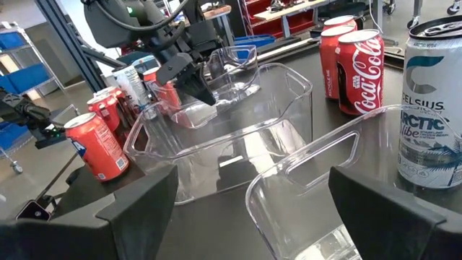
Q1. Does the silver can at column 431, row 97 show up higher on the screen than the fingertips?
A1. Yes

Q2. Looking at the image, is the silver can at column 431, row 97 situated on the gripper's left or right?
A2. Right

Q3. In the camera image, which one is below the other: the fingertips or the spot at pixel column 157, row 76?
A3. The fingertips

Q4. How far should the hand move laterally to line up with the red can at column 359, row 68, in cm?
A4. Right: 17.5cm

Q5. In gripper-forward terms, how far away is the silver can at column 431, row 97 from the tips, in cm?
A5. Roughly 9.6cm

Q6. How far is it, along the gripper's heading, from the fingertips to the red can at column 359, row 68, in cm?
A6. Roughly 24.8cm

